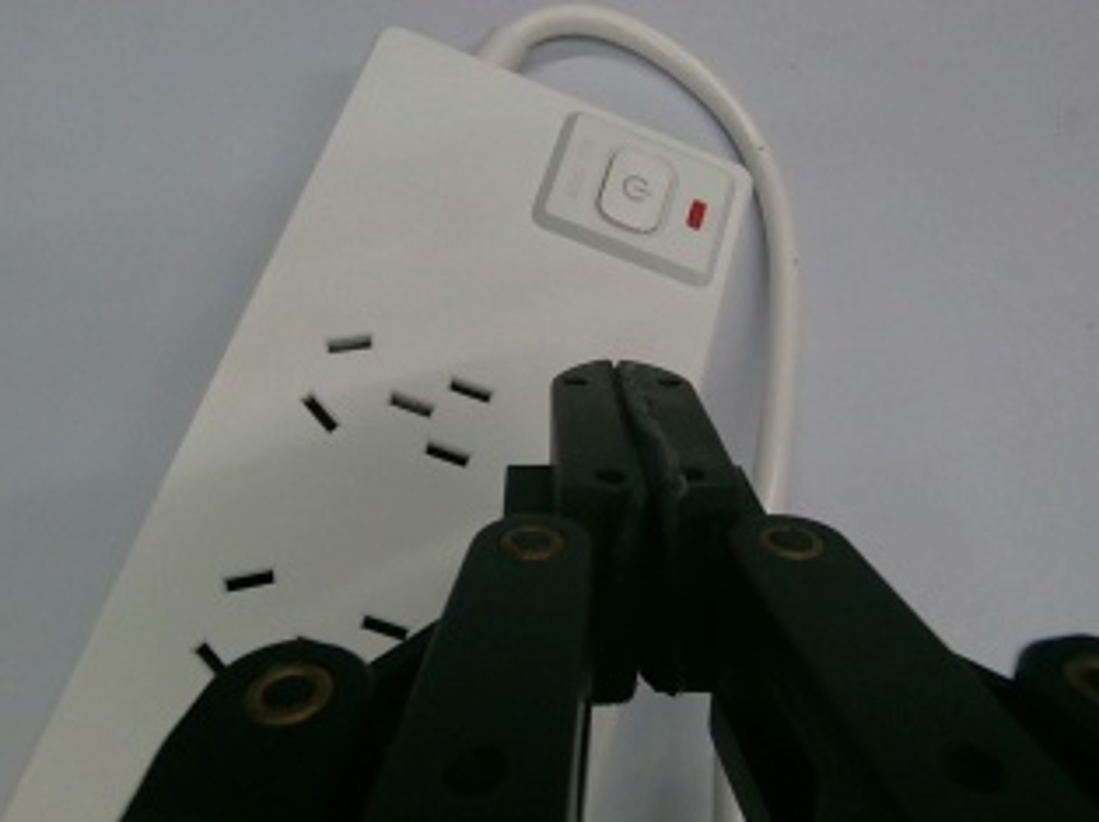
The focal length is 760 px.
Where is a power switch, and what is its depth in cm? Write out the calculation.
Position in the image: (638, 180)
Endpoints: (608, 181), (667, 201)
Apparent size = sqrt((667 - 608)^2 + (201 - 181)^2) = 62 px
True size ≈ 1.3 cm
Depth = focal length * true size / apparent size = 760 * 1.3 / 62 = 15.9 cm
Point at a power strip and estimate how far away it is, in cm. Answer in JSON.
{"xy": [509, 243], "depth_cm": 14.9}
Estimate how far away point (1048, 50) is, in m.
0.228
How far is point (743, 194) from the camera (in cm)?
16.4
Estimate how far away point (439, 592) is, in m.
0.130
